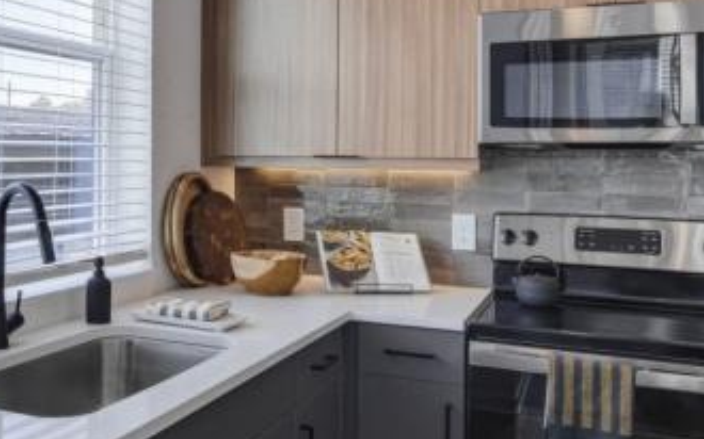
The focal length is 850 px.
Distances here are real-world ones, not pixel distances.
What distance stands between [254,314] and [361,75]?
0.91 meters

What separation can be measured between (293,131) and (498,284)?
0.84m

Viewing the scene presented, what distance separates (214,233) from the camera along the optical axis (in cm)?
294

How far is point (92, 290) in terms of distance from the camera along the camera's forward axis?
2200 millimetres

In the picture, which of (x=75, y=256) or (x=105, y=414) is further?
(x=75, y=256)

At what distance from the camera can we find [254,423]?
190 centimetres

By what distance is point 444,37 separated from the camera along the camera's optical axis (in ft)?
9.03

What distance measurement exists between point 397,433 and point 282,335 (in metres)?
0.56

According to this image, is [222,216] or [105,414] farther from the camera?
[222,216]

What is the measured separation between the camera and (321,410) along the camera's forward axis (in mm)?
2319

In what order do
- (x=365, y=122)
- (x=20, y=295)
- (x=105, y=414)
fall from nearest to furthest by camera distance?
(x=105, y=414) < (x=20, y=295) < (x=365, y=122)

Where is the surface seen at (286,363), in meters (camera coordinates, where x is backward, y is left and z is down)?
(-2.09, 0.17, 0.36)

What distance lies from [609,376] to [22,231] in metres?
1.55

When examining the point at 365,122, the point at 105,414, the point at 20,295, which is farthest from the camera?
the point at 365,122

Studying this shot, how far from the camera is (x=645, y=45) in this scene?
8.34ft

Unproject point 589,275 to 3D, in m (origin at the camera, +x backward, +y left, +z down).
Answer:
(-2.81, -0.72, 0.18)

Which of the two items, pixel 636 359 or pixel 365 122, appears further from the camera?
pixel 365 122

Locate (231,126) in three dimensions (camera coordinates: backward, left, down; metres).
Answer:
(-2.99, 0.44, -0.33)

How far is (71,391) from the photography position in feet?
6.67

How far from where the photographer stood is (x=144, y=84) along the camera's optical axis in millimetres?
2676

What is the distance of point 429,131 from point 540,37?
42 centimetres

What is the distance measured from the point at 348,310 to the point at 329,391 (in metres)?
0.26

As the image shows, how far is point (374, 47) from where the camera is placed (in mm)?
2827
